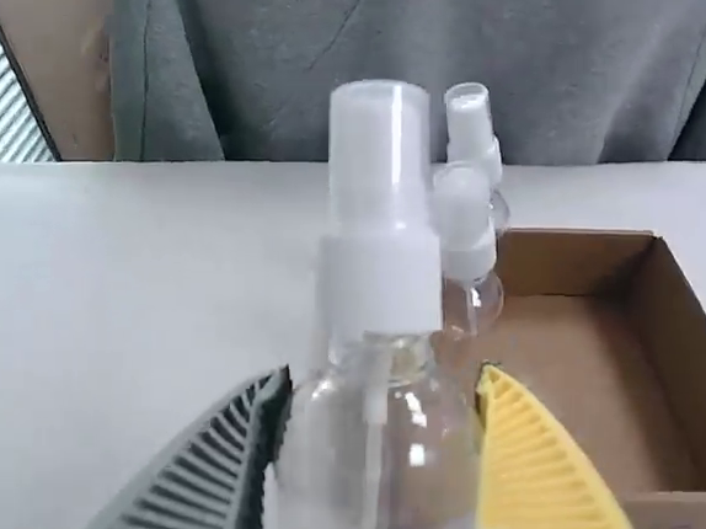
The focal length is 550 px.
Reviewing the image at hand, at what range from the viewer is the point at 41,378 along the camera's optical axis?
31.2cm

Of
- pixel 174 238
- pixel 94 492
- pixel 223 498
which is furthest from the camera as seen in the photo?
pixel 174 238

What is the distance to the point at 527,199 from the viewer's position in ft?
1.41

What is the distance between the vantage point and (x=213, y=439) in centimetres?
12.4

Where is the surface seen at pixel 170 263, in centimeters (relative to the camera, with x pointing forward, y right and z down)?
(37.7, -12.4, 0.0)

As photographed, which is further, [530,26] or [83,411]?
[530,26]

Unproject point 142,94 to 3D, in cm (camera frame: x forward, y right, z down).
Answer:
(47.3, -17.8, -14.4)

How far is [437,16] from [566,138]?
5.96 inches

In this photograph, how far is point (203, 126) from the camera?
1.603ft

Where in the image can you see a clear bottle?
(373, 469)

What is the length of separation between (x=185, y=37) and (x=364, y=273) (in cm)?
38.9

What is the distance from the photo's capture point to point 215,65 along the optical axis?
1.518 feet

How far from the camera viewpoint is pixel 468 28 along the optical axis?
0.43 m

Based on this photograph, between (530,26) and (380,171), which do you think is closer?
(380,171)

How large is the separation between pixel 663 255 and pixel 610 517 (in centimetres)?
25.7

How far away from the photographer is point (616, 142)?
478mm

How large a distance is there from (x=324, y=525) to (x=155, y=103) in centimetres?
43.5

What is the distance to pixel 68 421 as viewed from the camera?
0.29 metres
